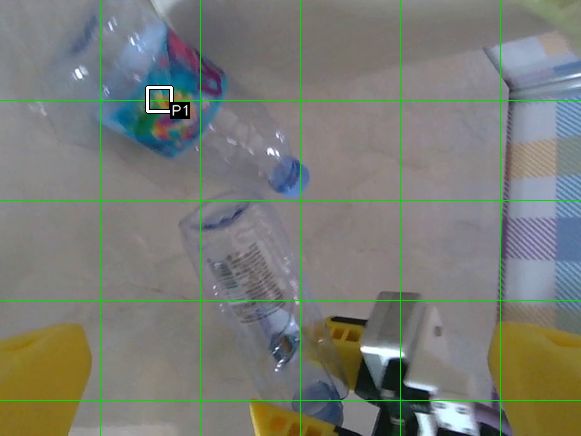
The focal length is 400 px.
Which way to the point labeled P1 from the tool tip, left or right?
From the hand's current position, the point labeled P1 is to the left.
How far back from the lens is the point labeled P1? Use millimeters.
In camera coordinates, the point labeled P1 has a depth of 220 mm.
